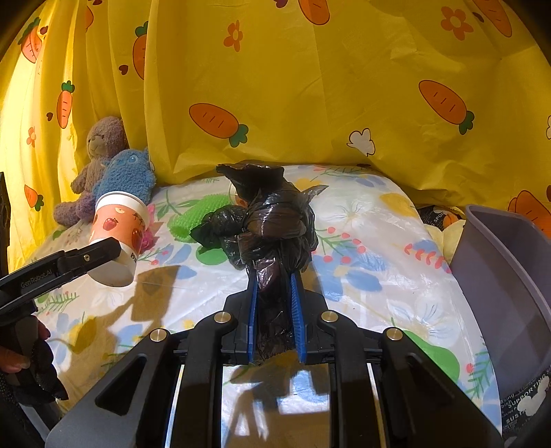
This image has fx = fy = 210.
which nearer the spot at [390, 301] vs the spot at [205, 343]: the spot at [205, 343]
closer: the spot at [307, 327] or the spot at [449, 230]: the spot at [307, 327]
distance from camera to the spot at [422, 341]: 14cm
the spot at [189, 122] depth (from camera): 46cm
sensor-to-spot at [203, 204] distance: 36cm
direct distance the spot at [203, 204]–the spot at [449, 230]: 47cm
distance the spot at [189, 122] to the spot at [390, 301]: 54cm
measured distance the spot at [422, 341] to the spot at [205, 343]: 19cm
